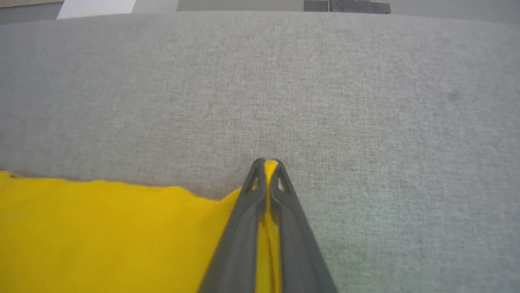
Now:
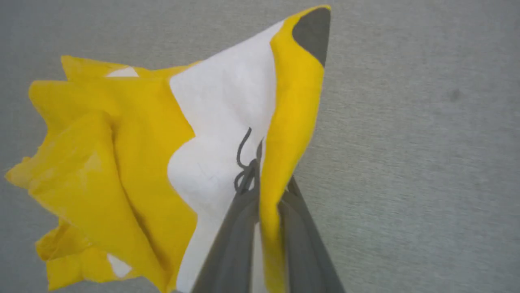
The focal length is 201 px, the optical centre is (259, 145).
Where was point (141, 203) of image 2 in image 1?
out of view
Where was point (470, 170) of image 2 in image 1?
out of view
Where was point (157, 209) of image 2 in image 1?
out of view
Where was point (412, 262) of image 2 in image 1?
out of view
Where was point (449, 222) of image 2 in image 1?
out of view
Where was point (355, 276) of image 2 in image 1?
out of view
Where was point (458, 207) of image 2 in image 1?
out of view
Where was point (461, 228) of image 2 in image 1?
out of view
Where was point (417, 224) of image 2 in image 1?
out of view
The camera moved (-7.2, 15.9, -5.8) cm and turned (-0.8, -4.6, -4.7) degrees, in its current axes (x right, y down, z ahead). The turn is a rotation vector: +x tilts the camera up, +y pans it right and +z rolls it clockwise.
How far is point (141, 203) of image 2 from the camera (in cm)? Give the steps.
In image 1: out of view, so can't triangulate
Depth ≈ 13.9 cm
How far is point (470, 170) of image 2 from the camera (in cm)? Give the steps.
In image 1: out of view, so can't triangulate
Depth ≈ 12.4 cm
